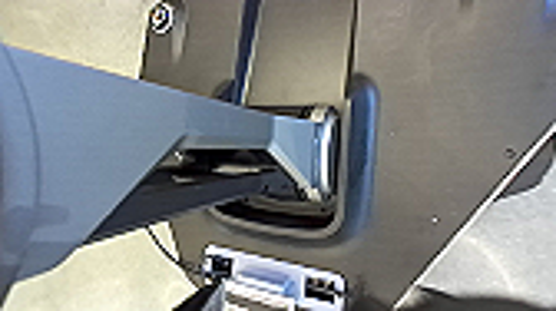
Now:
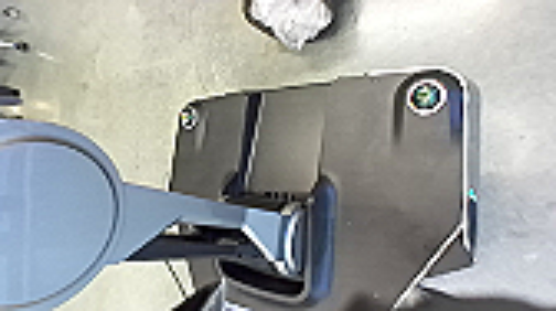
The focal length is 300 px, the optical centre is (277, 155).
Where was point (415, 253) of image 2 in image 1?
[493, 161]
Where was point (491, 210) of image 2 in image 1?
hidden
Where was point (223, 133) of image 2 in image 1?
[211, 35]
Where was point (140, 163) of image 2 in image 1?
hidden
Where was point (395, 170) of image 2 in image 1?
[463, 58]
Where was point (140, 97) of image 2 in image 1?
[91, 21]
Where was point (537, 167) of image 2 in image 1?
out of view
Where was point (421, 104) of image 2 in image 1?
out of view
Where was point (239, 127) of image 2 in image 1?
[235, 24]
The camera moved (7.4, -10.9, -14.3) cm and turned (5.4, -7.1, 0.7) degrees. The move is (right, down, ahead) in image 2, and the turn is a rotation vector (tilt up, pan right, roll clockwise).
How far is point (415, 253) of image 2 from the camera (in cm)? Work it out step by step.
In image 1: (493, 161)
Lens distortion: small
With the camera's turn undone = (493, 161) rotated by (-5.4, 7.1, -0.7) degrees = (557, 188)
Parallax in x = 557 - 415 = 142 px
Pixels from centre = 557 - 277 = 280 px
Depth = (focal length * move right - pixels from centre * move ahead) / parallax = (300 * 7.4 - 280 * (-14.3)) / 142 = (2220 - (-4004)) / 142 = 6224 / 142 = 43.8 cm
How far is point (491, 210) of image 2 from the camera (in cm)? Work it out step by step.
In image 1: hidden, so can't triangulate
Estimated depth ~ 63.7 cm
